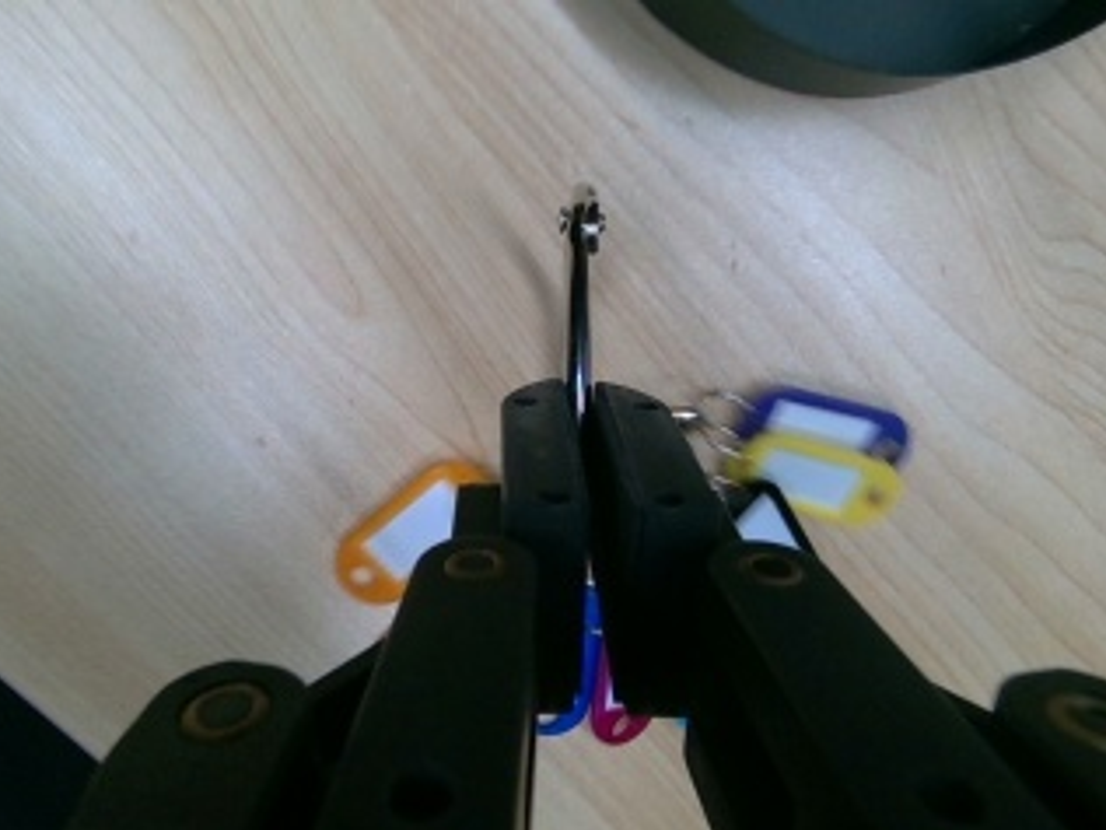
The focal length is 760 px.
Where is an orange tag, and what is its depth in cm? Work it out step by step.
Location: (379, 551)
Endpoints: (351, 593), (459, 464)
Apparent span = √((459 − 351)² + (593 − 464)²) = 168 px
True span ≈ 4.5 cm
Depth = focal length × true span / apparent span = 760 × 4.5 / 168 = 20.4 cm
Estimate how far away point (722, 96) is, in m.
0.180
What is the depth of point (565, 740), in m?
0.217
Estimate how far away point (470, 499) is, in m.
0.096
